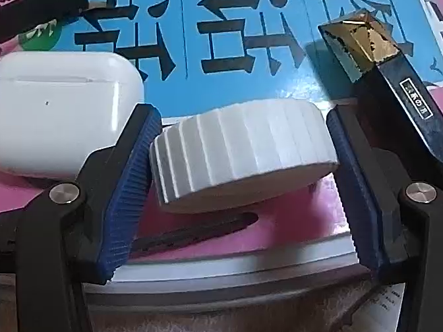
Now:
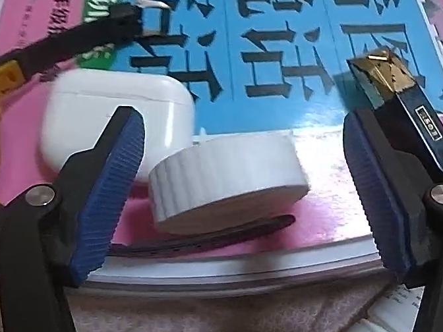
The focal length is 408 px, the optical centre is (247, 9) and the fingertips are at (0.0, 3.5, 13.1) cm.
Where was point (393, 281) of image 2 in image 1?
[376, 283]
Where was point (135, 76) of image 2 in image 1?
[79, 55]
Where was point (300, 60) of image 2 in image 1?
[265, 29]
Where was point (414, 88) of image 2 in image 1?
[398, 57]
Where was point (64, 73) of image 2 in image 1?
[6, 56]
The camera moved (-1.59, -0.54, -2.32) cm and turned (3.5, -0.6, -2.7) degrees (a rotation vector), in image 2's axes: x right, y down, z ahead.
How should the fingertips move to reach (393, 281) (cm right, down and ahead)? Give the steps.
Match in image 1: (376, 283)
Lens distortion: too large to triangulate
Depth by eye ≈ 13.3 cm
Right of the camera ≈ 6.0 cm
Down from the camera ≈ 11.3 cm
Offset = (right, down, depth) − fingertips = (6.0, 11.3, 13.3) − (0.0, 3.5, 13.1) = (6.0, 7.8, 0.2) cm
Is that point where the fingertips would close? no
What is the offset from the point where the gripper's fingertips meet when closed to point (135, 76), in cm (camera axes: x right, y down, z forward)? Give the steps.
Match in image 1: (79, 55)
Lens distortion: too large to triangulate
Depth by eye ≈ 15.1 cm
Right of the camera ≈ -4.3 cm
Down from the camera ≈ 2.6 cm
Offset = (right, down, depth) − fingertips = (-4.3, 2.6, 15.1) − (0.0, 3.5, 13.1) = (-4.3, -0.9, 2.0) cm
Is that point where the fingertips would close? no
